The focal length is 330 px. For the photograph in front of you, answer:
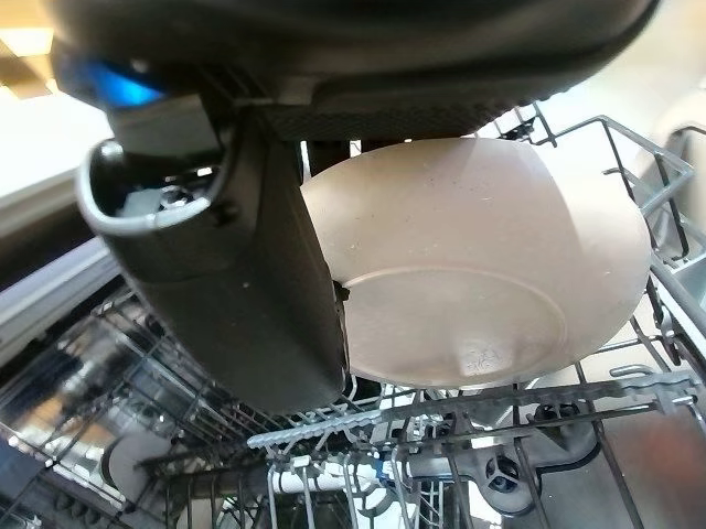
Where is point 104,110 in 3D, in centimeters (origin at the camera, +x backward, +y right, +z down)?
(-5.4, -3.9, -2.6)

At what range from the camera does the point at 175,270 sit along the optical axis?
0.061m

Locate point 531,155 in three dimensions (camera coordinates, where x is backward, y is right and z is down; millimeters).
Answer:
(-99, 53, -35)

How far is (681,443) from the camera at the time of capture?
0.600 ft

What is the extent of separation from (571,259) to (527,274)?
0.054 feet

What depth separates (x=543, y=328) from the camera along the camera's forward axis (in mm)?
127

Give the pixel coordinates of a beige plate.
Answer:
(485,266)

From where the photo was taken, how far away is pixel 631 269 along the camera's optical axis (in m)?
0.116

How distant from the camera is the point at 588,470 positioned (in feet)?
0.629

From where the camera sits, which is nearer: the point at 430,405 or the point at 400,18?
the point at 400,18

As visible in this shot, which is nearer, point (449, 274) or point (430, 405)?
point (449, 274)

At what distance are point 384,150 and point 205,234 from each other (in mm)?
58

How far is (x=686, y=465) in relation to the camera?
0.184 meters

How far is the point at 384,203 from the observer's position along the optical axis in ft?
0.333

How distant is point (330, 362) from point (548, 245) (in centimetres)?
7.8

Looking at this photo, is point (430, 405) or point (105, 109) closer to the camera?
point (105, 109)

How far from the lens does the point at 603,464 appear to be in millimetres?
189

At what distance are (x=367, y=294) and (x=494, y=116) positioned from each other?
6.6 centimetres
